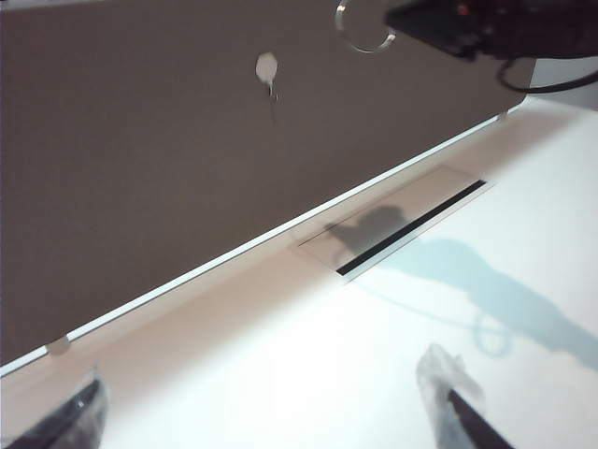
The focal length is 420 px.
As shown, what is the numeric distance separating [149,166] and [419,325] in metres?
0.350

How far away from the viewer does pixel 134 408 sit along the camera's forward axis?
421 millimetres

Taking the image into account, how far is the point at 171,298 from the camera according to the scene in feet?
1.806

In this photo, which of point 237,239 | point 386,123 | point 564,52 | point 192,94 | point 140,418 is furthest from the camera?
point 386,123

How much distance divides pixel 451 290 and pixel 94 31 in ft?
1.567

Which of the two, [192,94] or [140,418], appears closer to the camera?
[140,418]

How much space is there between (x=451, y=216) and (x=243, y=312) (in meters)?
0.372

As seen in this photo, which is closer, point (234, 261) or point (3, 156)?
point (3, 156)

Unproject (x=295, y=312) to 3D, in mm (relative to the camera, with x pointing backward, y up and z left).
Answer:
(-519, -107, 14)

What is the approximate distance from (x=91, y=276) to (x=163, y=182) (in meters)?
0.127

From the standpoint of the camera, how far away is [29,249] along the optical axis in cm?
40.4

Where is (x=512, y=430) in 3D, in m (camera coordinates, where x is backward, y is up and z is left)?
(-0.386, -0.186, -0.186)

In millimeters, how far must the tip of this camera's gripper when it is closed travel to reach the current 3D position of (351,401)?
354

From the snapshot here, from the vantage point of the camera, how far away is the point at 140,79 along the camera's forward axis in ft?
1.346

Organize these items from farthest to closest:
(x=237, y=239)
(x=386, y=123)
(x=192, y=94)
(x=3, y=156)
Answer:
(x=386, y=123)
(x=237, y=239)
(x=192, y=94)
(x=3, y=156)

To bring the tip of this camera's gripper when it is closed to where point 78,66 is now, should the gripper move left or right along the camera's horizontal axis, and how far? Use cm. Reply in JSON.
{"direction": "left", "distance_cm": 19.0}

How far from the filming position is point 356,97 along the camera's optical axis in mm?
628

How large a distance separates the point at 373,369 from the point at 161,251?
0.914 feet

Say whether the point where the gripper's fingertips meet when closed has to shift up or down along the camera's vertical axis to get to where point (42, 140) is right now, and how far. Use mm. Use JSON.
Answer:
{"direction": "up", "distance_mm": 112}

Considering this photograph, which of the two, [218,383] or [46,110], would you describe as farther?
[218,383]

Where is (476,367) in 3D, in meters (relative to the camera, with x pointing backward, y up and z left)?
(-0.446, -0.148, -0.177)

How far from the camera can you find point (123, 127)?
0.417 m

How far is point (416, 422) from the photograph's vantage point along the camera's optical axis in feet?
1.301

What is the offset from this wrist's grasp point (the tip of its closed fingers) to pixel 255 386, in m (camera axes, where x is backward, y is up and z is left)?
(-0.340, -0.127, 0.043)

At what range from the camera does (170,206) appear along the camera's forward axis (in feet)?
1.609

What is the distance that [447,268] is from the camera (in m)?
0.578

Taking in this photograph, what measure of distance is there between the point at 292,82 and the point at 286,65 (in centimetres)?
2.5
